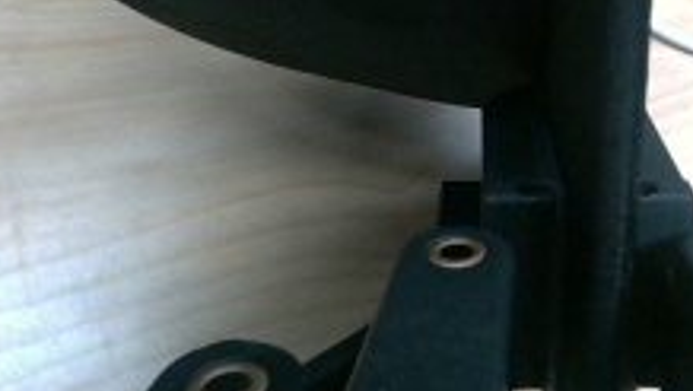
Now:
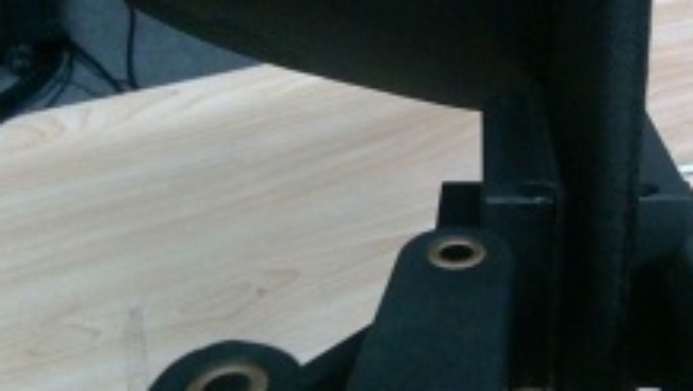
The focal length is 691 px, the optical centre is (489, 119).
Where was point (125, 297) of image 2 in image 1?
out of view
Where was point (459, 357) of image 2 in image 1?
on the gripper
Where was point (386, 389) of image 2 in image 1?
on the gripper
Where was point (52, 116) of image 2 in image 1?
out of view
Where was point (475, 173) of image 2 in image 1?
out of view
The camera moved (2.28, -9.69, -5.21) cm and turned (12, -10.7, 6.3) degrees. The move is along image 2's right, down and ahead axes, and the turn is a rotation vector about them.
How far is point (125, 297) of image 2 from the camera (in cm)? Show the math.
Same point in image 1: out of view, so can't triangulate
Depth: about 35.1 cm
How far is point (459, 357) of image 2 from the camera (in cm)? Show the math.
Same point in image 1: it moves with the camera, so can't triangulate
Depth: about 5.9 cm
